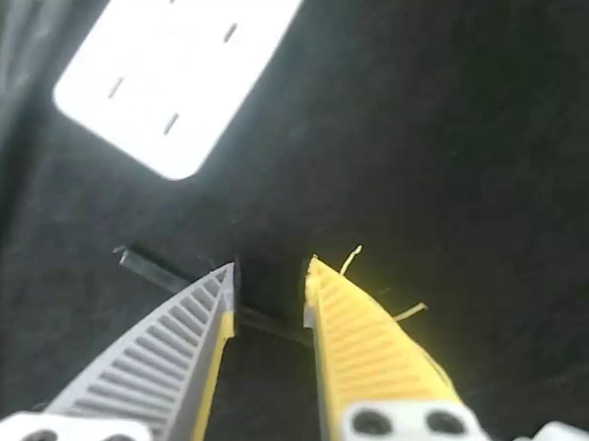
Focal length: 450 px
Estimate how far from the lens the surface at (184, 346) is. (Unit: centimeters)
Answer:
I'd say 9.5 centimeters.
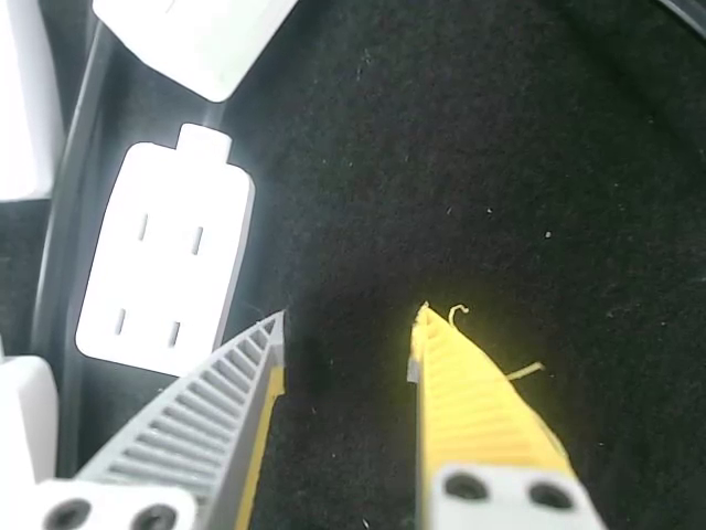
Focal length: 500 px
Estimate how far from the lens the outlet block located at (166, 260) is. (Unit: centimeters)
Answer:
I'd say 10.8 centimeters.
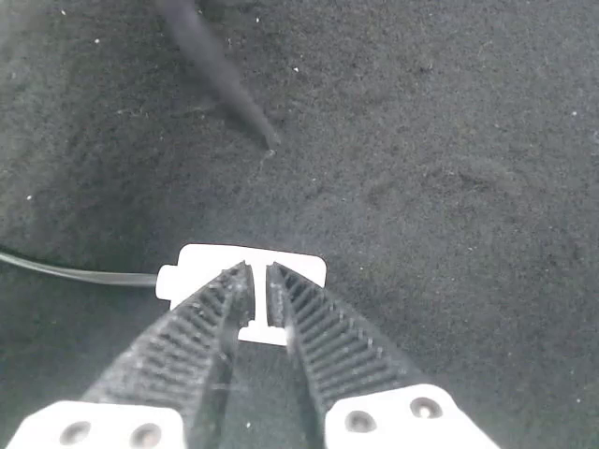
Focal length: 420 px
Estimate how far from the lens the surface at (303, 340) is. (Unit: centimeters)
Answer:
I'd say 9.7 centimeters.
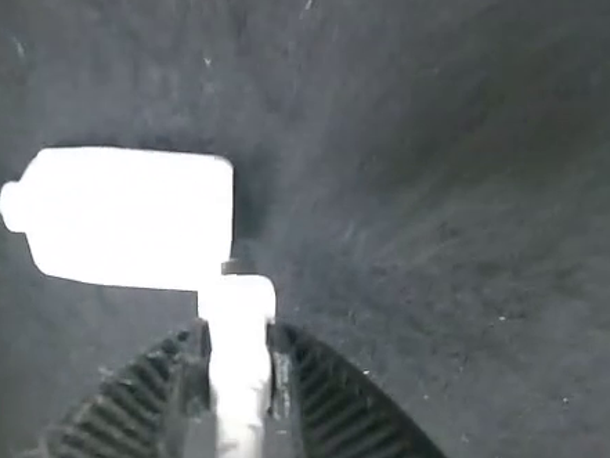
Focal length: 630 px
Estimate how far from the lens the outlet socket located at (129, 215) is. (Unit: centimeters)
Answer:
I'd say 14.6 centimeters.
